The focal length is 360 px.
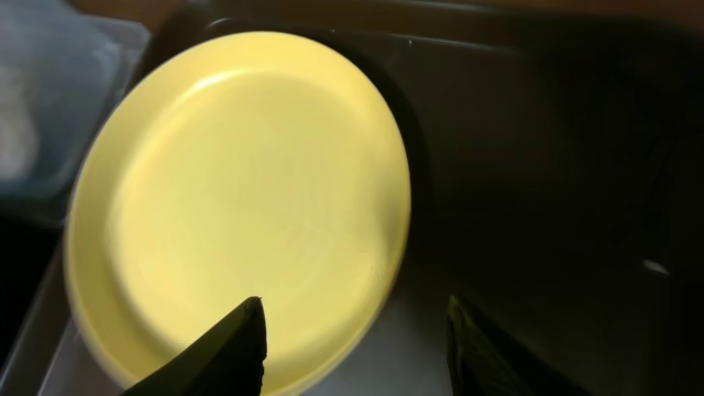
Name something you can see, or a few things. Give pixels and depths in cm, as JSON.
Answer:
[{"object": "round yellow plate", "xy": [242, 186], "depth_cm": 19.2}]

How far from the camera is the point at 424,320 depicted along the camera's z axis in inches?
6.13

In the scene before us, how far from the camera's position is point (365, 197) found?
168mm

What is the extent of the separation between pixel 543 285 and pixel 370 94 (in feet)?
0.38

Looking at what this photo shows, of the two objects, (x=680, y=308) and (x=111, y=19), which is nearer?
(x=680, y=308)

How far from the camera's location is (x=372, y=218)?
6.46 inches

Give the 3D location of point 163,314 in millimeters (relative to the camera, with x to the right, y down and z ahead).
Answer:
(-97, 62, 186)

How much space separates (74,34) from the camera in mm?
252

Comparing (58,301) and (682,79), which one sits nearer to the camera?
(682,79)

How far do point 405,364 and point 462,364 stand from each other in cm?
8.0

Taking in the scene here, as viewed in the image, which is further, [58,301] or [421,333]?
[58,301]

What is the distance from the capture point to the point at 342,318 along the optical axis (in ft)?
0.53

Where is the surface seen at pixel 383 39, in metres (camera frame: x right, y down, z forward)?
(0.019, -0.085, 0.192)

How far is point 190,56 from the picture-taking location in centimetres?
20.6

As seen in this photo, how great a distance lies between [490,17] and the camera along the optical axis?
0.559ft

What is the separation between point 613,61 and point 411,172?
0.10 meters

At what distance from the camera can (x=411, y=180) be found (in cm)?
17.1

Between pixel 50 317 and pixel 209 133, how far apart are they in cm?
13.9
